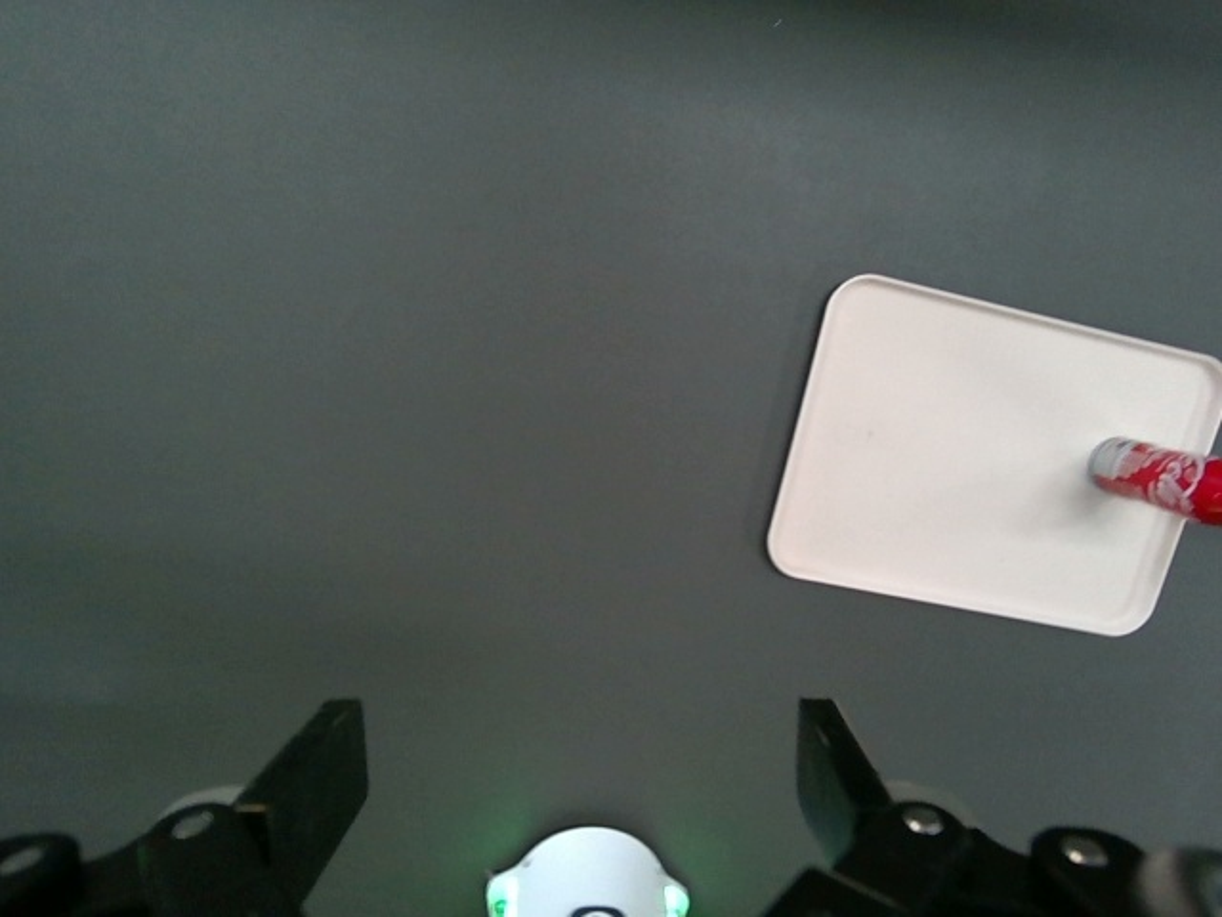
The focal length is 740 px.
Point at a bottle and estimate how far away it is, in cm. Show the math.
Position in the image: (1180, 482)
Edges: (1152, 504), (1164, 448)
Span in the image = √((1164 − 1152)² + (504 − 448)²) = 57 px
Physical span ≈ 4.6 cm
Distance = focal length × physical span / span in the image = 740 × 4.6 / 57 = 59.7 cm
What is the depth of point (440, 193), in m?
0.56
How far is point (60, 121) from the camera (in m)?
0.53
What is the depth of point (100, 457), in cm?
57.6
